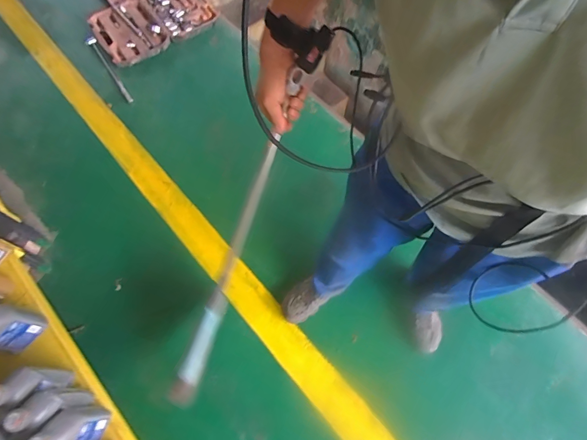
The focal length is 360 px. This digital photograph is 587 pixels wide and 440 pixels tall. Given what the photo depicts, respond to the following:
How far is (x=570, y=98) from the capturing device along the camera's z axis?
0.21 meters

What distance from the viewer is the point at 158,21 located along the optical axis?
177.6 centimetres

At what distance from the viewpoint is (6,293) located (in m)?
0.99

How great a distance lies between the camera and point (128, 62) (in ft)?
5.56

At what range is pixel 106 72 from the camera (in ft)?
5.51

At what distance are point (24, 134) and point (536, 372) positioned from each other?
86.76 inches

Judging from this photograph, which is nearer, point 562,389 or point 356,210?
point 356,210

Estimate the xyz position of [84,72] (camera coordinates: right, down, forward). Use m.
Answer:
(-0.959, -0.679, 1.649)

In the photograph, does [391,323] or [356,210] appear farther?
[391,323]

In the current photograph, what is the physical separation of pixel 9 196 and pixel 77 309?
0.52 metres

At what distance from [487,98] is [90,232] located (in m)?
1.50

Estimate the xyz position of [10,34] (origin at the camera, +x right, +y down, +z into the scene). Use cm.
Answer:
(-146.4, -96.1, 187.0)

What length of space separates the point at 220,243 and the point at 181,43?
1106 mm

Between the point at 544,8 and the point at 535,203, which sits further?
the point at 535,203

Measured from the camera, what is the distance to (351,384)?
1.15 m

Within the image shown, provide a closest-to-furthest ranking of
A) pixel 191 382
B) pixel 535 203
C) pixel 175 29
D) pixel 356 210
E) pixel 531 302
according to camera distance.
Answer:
pixel 535 203 < pixel 356 210 < pixel 191 382 < pixel 531 302 < pixel 175 29

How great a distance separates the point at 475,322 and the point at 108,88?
71.30 inches

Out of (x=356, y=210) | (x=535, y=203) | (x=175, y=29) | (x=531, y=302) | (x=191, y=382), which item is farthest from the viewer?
(x=175, y=29)

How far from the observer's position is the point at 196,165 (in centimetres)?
151.9

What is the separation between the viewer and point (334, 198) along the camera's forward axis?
4.911 ft

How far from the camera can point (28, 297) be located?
1.03 metres

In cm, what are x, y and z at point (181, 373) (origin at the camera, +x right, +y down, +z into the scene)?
(-30.6, 42.4, 98.5)

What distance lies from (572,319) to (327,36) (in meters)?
1.32
